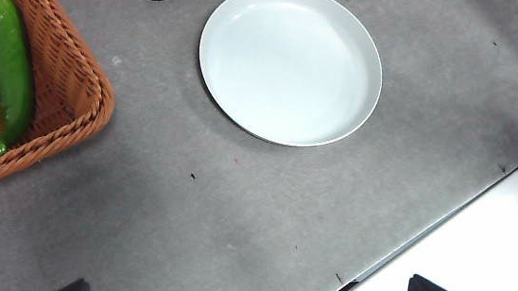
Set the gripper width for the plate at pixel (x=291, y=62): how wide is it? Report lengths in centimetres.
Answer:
around 18.8 centimetres
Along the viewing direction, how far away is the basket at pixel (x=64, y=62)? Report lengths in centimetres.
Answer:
around 35.0 centimetres
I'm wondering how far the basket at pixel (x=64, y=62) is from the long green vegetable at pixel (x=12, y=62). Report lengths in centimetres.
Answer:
around 4.6 centimetres
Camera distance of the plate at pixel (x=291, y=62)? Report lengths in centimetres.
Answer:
around 44.4 centimetres
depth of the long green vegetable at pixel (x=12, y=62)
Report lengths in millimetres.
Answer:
around 355 millimetres
